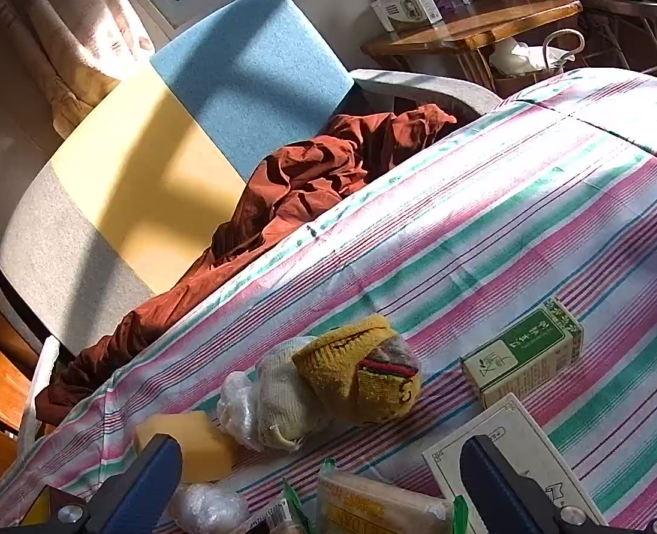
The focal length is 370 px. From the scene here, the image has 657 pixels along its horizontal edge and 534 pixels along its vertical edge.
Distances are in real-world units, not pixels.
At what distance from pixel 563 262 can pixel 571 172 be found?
0.392ft

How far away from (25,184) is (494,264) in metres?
1.34

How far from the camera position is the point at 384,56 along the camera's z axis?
1.01 metres

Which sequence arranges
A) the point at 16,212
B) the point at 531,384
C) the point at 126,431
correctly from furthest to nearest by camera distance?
the point at 16,212, the point at 126,431, the point at 531,384

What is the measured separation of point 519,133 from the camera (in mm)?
369

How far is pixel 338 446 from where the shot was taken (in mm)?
223

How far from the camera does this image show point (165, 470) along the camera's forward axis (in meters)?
0.09

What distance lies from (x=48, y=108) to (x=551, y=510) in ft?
4.43

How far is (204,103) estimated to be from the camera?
0.80 metres

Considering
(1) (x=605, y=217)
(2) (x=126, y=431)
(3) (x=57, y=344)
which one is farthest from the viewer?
(3) (x=57, y=344)

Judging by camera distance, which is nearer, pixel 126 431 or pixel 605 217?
pixel 605 217

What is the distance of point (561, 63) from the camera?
2.345 feet

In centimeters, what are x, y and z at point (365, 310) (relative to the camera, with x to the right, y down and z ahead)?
(3.0, 3.5, 29.8)

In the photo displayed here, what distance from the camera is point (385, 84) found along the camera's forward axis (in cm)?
74.1

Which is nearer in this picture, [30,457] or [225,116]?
[30,457]

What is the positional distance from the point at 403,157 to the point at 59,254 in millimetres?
916

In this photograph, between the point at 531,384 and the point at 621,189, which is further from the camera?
the point at 621,189

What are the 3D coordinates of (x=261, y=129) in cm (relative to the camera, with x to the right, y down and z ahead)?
(-16.1, -34.4, 85.4)

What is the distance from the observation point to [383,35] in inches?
41.89

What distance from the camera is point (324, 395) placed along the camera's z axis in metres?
0.21

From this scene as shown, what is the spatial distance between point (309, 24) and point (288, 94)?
0.21 m

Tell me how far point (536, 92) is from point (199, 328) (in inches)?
21.38

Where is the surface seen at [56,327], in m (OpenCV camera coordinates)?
(-0.837, 0.148, 0.900)
